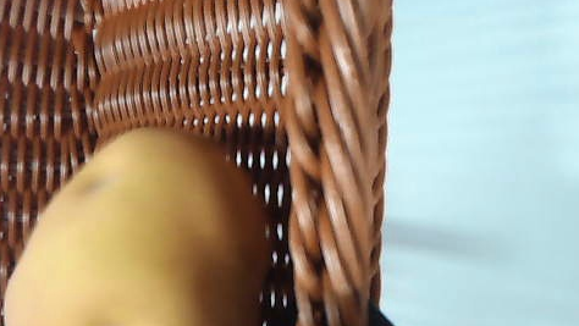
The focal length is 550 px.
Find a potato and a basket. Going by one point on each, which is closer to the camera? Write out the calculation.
Potato: at (132, 269), depth ~ 13.0 cm
Basket: at (331, 128), depth ~ 9.6 cm
Compare the depths: 9.6 < 13.0
Closer: basket
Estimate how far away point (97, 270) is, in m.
0.130
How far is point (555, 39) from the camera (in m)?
0.266
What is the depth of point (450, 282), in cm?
26.9
